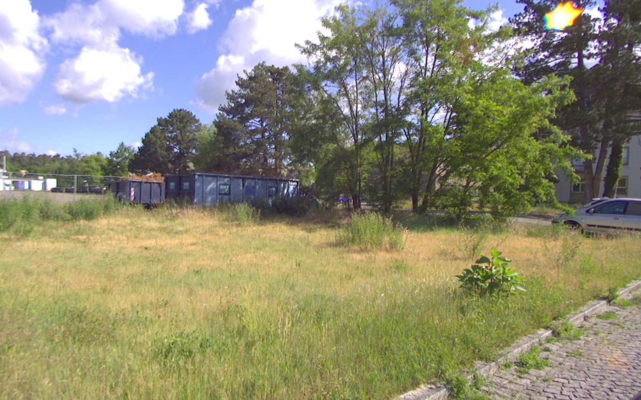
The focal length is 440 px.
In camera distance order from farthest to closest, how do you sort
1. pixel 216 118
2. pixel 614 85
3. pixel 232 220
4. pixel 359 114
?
pixel 216 118 > pixel 614 85 > pixel 359 114 > pixel 232 220

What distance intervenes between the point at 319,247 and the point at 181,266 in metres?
3.98

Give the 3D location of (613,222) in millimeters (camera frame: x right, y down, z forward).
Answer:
(8026, 607, 13157)

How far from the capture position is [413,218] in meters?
17.6

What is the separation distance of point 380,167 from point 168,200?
9131mm

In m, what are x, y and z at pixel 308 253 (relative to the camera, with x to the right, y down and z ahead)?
(-0.30, 1.20, 10.40)

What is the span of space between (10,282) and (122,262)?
6.58ft

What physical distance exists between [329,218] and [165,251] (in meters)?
7.85

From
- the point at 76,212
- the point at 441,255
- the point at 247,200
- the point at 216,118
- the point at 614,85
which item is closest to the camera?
the point at 441,255

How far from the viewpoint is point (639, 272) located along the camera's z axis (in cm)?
926

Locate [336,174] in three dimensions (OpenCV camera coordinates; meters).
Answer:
(0.72, -1.15, 21.26)

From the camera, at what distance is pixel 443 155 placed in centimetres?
1736

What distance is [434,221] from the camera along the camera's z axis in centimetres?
1696

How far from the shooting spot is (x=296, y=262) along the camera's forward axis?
8.96 metres

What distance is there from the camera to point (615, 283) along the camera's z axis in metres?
7.35

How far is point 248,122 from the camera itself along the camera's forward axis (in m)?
58.1

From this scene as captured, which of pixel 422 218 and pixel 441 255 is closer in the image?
pixel 441 255

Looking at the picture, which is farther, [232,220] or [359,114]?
[359,114]

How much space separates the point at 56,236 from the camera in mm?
11035

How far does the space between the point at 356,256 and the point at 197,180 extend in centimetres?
1056

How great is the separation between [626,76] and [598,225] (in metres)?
20.1

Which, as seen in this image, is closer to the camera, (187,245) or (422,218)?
(187,245)

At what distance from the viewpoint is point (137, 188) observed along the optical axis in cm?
2367
